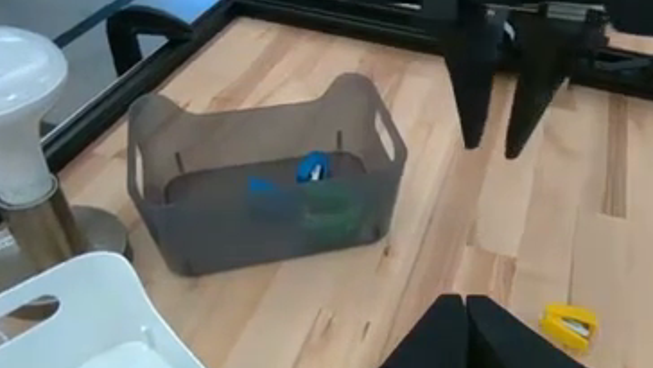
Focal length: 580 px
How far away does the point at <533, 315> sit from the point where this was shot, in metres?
0.415m

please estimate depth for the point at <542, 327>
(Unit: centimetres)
40.3cm

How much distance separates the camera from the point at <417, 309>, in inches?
16.7in

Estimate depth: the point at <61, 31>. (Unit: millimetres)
2587mm

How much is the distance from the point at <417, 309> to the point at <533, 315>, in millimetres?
88mm

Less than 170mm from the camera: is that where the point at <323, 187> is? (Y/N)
N

